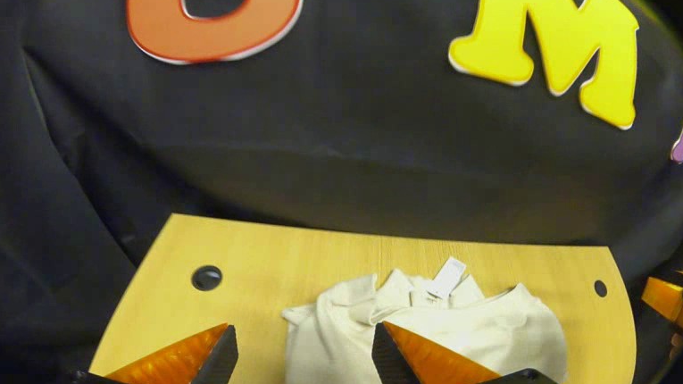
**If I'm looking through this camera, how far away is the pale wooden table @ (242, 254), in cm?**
The pale wooden table @ (242, 254) sits about 40.6 centimeters away.

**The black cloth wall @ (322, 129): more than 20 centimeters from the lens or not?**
Yep

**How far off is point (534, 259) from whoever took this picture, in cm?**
Its depth is about 41.0 centimeters.

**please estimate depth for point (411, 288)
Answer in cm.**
35.4 centimeters.

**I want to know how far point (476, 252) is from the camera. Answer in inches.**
I'd estimate 16.6 inches.

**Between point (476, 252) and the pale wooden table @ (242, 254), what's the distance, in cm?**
37.4 centimeters or so.

